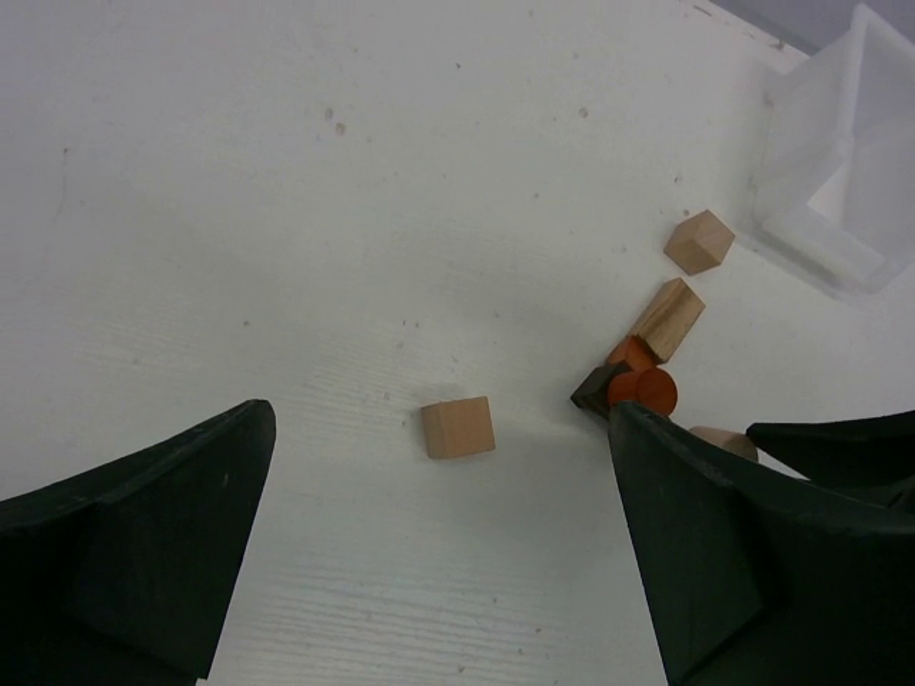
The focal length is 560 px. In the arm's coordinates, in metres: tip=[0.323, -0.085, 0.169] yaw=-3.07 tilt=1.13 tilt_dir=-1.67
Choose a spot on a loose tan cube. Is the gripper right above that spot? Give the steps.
Loose tan cube: at (458, 426)
Where the gripper would land: (343, 468)
Offset right in the picture ≈ 0.056 m
Offset up in the picture ≈ 0.022 m
Picture right, in the arm's axes = (cos(yaw), sin(yaw)) = (cos(-3.07), sin(-3.07)) = (-0.997, -0.072)
Picture up, in the arm's axes = (-sin(yaw), cos(yaw)) = (0.072, -0.997)
Move = offset right × picture right + offset up × picture up = 0.056 × (-0.997, -0.072) + 0.022 × (0.072, -0.997) = (-0.054, -0.026) m
Goal = tip + move = (0.323, -0.085) + (-0.054, -0.026) = (0.269, -0.111) m
Distance to move = √((-0.054)² + (-0.026)²) = 0.060 m
Lined up (within 0.02 m)? 0.060 ≥ 0.02, so no
